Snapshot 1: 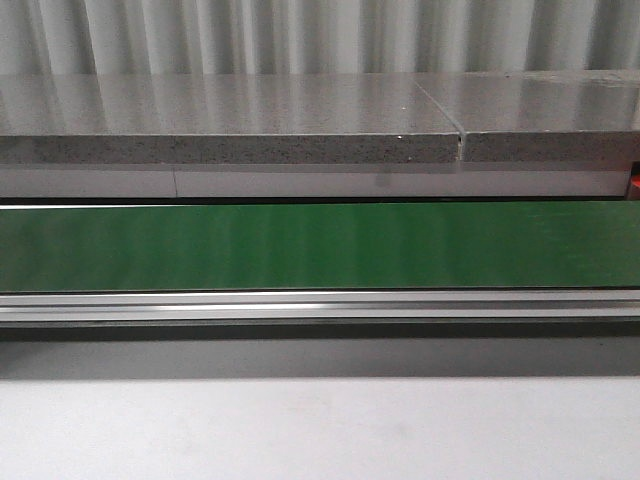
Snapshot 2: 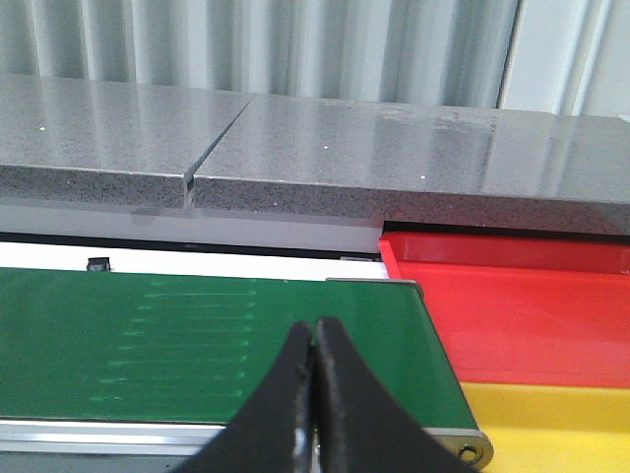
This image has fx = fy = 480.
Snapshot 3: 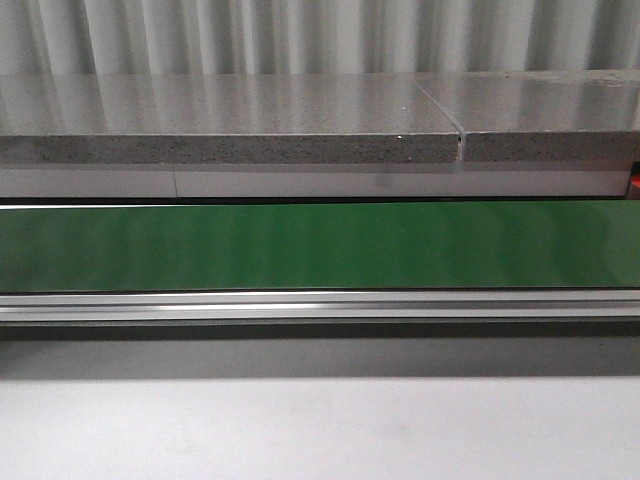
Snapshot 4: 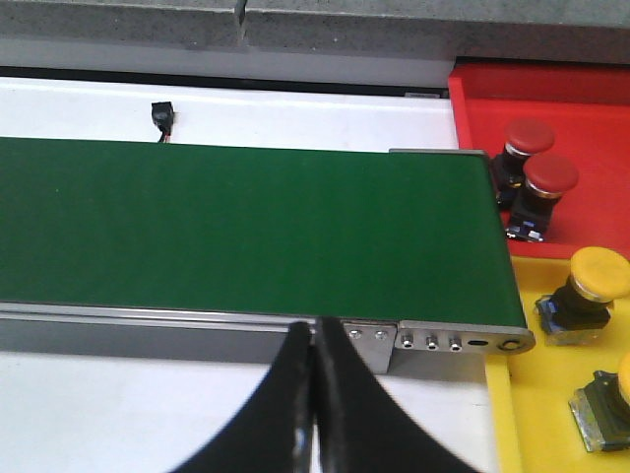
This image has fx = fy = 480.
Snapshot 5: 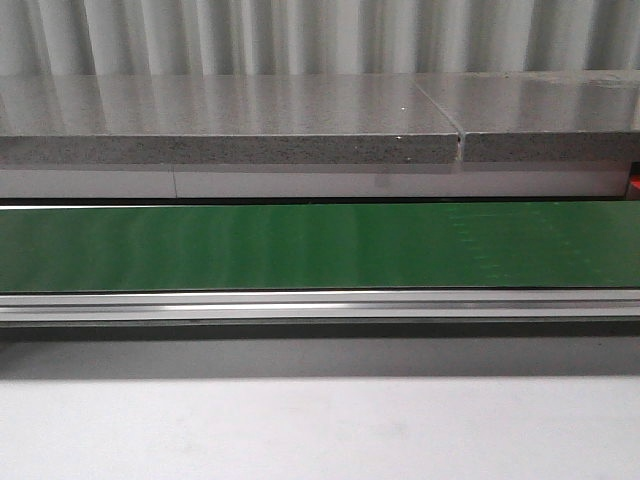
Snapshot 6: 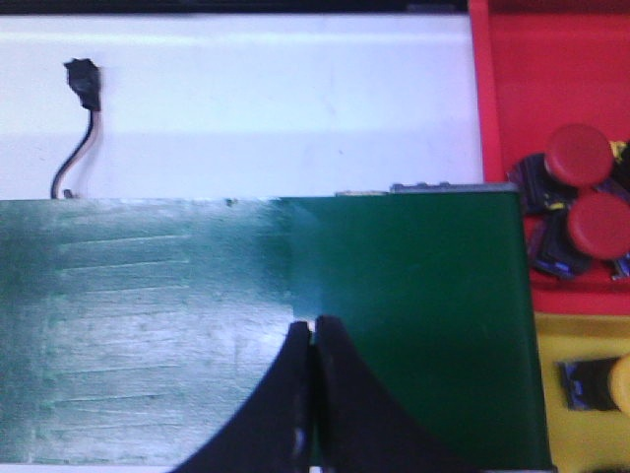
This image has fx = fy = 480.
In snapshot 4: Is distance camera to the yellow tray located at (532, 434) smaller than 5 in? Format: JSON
{"result": false}

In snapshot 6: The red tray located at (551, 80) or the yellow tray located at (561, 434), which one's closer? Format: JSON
{"result": "yellow tray"}

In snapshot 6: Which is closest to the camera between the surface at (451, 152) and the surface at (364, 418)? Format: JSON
{"result": "surface at (364, 418)"}

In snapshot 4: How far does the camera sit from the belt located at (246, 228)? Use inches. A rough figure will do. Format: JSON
{"result_in": 13}

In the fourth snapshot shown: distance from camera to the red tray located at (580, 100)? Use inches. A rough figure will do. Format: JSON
{"result_in": 20}

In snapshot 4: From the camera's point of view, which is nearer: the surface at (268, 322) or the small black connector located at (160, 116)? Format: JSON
{"result": "surface at (268, 322)"}

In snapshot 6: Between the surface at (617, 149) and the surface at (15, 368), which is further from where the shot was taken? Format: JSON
{"result": "surface at (617, 149)"}

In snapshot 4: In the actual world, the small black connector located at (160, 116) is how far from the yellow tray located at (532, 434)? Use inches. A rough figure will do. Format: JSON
{"result_in": 17}

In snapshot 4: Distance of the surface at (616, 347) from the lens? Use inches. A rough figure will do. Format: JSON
{"result_in": 14}

